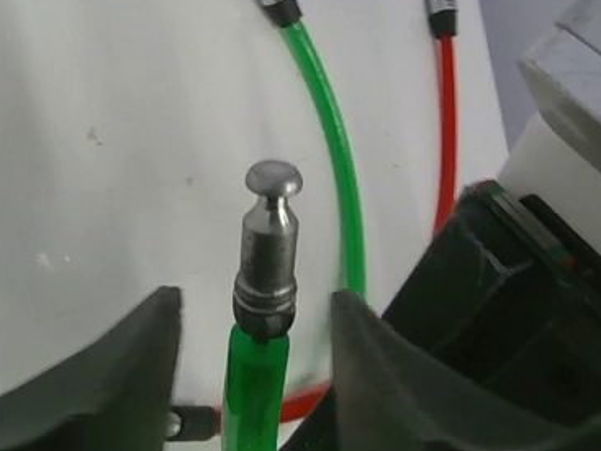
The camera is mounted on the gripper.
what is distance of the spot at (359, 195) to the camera around 45.0 centimetres
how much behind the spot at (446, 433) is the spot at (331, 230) around 35.5 centimetres
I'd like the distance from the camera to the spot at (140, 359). around 9.8 centimetres
